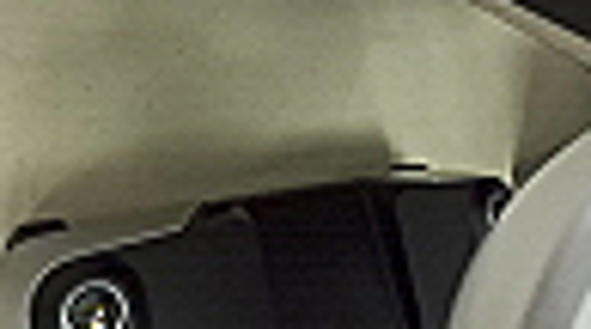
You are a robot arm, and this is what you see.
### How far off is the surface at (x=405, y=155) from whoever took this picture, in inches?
Approximately 42.1 in.

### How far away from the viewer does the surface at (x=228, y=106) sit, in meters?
I'd estimate 0.912 m.

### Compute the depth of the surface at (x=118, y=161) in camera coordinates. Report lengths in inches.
32.7 in, roughly.

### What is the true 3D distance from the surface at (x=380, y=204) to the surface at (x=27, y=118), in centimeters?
49.4 cm

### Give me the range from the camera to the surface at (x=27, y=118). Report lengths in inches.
Around 31.0 in.

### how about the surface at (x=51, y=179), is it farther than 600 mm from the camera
yep

